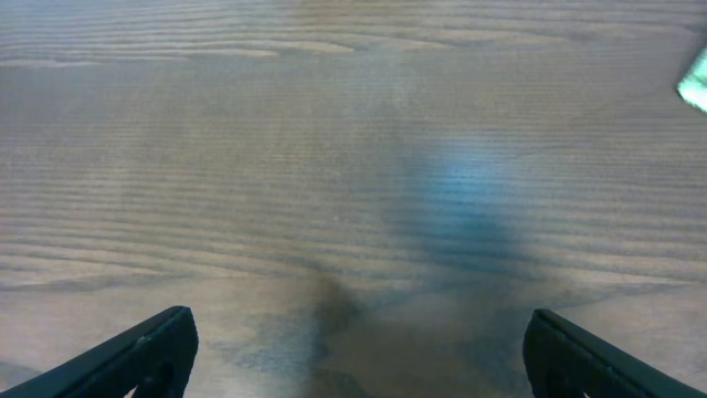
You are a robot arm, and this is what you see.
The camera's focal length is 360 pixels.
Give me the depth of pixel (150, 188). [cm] Roughly 23.4 centimeters from the viewpoint.
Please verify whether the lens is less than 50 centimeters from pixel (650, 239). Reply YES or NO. YES
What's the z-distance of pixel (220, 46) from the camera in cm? Depth: 30.0 centimeters.
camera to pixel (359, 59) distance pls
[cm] Pixel (359, 59) sits about 27.4 centimeters away.
